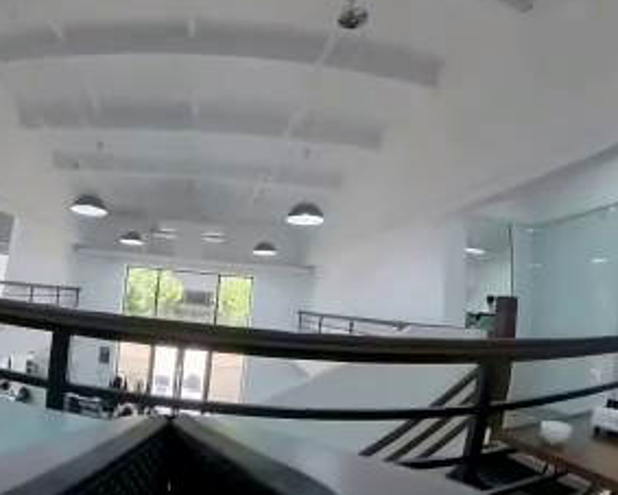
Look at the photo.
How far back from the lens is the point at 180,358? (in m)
6.392 m.
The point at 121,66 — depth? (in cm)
311.4 cm.
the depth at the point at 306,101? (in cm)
397.5 cm.
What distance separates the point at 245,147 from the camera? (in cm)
507.0 cm.
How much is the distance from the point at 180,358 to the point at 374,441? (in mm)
5097 mm.
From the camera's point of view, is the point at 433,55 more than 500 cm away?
No.
